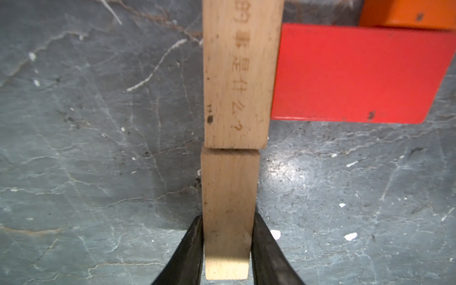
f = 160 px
[INFO] lateral correction for the orange block near (406, 12): Right: 55 millimetres
[INFO] three-part fingertip move to the red block near (345, 73): Right: 40 millimetres, up: 81 millimetres and back: 5 millimetres
[INFO] the tan block near (229, 197) relative offset (hand frame): Right: 1 millimetre, up: 32 millimetres and back: 9 millimetres
[INFO] the orange block near (406, 12) distance from viewpoint: 49 millimetres
